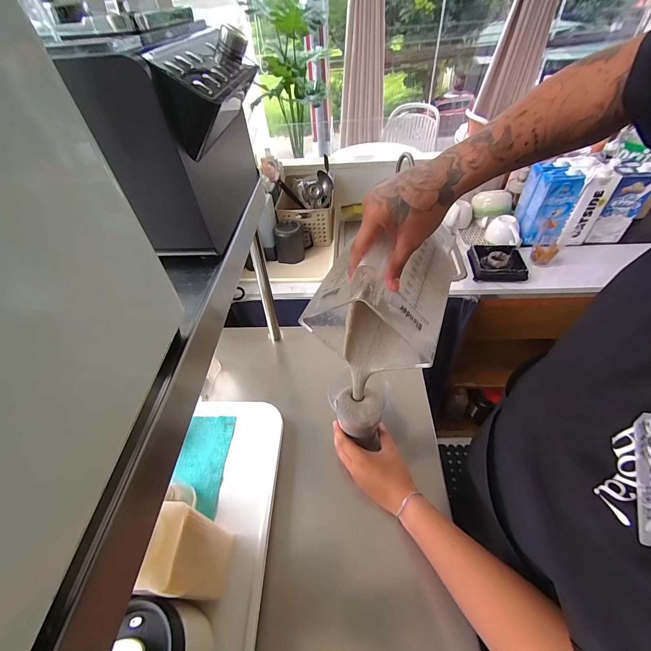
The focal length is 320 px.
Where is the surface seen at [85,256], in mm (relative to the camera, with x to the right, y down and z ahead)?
(-301, -87, 396)

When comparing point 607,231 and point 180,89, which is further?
point 607,231

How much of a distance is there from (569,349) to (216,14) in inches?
66.96

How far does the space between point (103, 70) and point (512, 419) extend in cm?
50.6

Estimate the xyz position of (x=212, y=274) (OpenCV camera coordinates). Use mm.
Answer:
(-125, -57, 351)

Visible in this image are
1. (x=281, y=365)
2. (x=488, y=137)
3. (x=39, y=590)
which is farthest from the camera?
(x=281, y=365)

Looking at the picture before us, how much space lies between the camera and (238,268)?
0.891 meters

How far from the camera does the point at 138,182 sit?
0.970ft

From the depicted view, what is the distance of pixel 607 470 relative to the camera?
23.6 cm

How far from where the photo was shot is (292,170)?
3.647ft

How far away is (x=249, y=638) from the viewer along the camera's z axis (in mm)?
421

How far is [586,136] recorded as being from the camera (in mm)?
330

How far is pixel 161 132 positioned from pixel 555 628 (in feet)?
1.810

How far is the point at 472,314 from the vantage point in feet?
2.864

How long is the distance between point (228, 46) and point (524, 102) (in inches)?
12.40

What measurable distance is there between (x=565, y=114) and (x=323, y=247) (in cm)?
75.1

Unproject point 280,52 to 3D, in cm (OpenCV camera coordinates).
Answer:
(-29.3, -175.8, 203.5)

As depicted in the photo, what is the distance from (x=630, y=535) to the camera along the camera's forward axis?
20.3 centimetres

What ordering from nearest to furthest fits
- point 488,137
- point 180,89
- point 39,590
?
point 180,89 < point 488,137 < point 39,590

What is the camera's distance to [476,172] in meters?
0.311

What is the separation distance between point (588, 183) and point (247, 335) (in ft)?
3.120

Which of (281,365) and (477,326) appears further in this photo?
(477,326)

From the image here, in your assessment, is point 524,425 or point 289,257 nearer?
point 524,425
